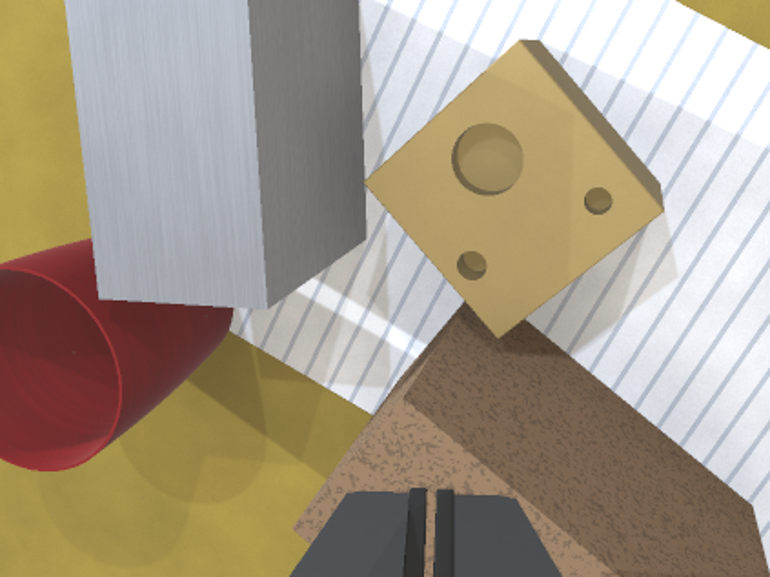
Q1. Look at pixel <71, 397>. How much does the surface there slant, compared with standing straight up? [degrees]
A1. about 3 degrees

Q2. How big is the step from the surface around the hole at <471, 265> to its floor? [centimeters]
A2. about 1.2 centimeters

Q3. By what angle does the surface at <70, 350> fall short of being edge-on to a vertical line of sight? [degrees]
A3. about 5 degrees

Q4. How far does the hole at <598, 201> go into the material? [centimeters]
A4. about 0.9 centimeters

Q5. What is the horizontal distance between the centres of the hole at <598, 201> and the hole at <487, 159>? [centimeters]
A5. about 3.8 centimeters

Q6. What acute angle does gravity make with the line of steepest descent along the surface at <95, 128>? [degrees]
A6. about 90 degrees

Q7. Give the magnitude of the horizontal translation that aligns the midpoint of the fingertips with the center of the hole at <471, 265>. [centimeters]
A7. about 4.3 centimeters

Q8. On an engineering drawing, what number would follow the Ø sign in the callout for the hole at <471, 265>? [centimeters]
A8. about 1.0 centimeters

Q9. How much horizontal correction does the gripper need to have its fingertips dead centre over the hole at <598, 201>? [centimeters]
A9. about 0.8 centimeters

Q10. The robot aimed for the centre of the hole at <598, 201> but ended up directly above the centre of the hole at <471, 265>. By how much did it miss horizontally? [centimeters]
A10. about 4.7 centimeters

